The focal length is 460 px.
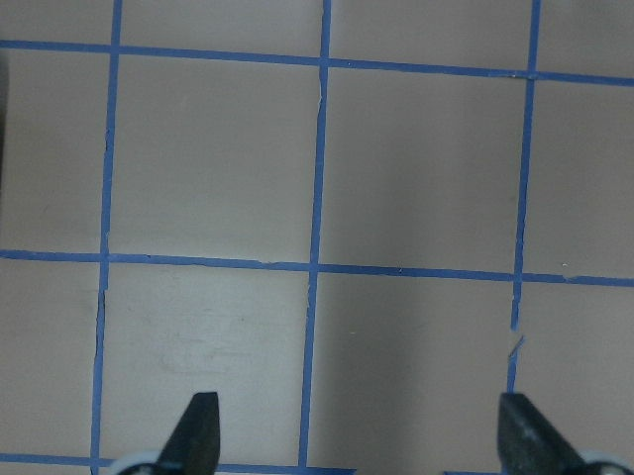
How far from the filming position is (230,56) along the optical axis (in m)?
0.528

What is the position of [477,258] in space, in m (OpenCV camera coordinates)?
(0.184, 0.026, 0.540)

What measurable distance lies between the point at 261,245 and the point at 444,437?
314 millimetres

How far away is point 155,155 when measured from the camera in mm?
527

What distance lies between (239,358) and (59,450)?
23.3cm

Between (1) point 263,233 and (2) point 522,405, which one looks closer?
(2) point 522,405

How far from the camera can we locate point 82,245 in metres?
0.526

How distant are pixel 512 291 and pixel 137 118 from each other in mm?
482

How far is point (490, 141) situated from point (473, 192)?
64 millimetres

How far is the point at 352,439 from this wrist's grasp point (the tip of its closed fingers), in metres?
0.420

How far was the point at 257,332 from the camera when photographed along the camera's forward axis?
53.4 centimetres

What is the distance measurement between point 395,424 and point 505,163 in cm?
33.3

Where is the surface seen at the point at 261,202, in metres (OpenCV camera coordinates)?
(-0.070, -0.040, 0.532)

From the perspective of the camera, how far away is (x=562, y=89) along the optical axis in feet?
1.770

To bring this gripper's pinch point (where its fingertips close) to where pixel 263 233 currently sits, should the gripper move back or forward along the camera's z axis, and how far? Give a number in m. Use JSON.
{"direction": "forward", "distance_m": 0.372}

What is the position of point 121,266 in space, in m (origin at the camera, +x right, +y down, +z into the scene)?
(-0.231, 0.035, 0.528)

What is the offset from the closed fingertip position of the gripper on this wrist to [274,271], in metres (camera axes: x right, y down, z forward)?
(-0.066, -0.018, 0.373)

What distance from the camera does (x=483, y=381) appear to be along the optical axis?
1.781ft

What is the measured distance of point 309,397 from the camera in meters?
0.537

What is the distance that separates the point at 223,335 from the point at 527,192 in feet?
1.295

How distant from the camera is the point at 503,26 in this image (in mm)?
537

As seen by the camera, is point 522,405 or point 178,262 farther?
point 178,262

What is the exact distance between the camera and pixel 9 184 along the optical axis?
523mm

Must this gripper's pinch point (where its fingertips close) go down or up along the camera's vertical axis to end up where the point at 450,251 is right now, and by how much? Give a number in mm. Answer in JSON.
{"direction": "up", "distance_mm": 41}
